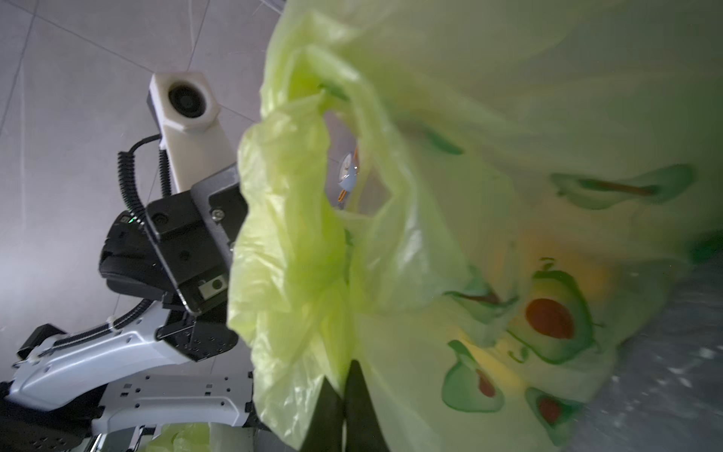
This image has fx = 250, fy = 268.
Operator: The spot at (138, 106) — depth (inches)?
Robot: 22.1in
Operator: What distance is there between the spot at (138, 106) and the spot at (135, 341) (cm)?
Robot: 53.8cm
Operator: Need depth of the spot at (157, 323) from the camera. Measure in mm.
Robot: 244mm
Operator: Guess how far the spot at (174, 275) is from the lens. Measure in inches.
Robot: 5.9in
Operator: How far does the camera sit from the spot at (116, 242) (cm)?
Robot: 19.4cm
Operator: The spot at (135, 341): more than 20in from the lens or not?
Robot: no
